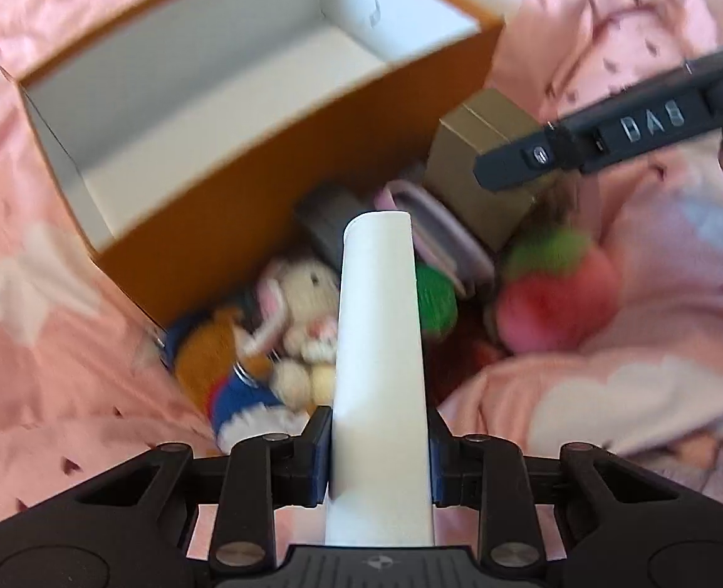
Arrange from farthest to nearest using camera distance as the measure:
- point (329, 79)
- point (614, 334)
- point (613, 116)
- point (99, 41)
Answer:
1. point (329, 79)
2. point (99, 41)
3. point (614, 334)
4. point (613, 116)

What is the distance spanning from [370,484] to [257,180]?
17.5cm

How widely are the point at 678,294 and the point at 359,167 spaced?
0.21 metres

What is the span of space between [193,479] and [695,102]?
0.545 feet

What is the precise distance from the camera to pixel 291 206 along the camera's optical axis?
0.28 meters

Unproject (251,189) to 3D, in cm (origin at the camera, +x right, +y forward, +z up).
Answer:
(-5.8, 24.0, 5.5)

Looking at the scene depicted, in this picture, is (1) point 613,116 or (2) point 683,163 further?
(2) point 683,163

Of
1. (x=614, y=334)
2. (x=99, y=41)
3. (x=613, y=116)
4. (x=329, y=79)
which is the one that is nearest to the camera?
(x=613, y=116)

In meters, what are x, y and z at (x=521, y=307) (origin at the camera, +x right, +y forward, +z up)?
(0.093, 0.263, -0.008)

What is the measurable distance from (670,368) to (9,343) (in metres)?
0.39

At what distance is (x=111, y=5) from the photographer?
1.402 feet

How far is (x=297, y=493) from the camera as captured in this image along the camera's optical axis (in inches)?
3.84

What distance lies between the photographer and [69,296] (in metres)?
0.30

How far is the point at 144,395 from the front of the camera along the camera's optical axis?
0.29 metres

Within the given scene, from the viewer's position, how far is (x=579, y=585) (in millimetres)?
48

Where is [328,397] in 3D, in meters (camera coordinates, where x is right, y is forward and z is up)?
(-0.018, 0.252, -0.057)

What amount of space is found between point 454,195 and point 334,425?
0.16 metres

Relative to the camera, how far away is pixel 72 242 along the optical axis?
31.4 cm

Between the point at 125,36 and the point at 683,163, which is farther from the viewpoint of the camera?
the point at 125,36

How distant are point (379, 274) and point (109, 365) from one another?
22.7 centimetres

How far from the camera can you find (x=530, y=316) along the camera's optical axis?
0.26 meters

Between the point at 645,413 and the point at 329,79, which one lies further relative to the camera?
the point at 329,79

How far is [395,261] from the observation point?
16.6cm
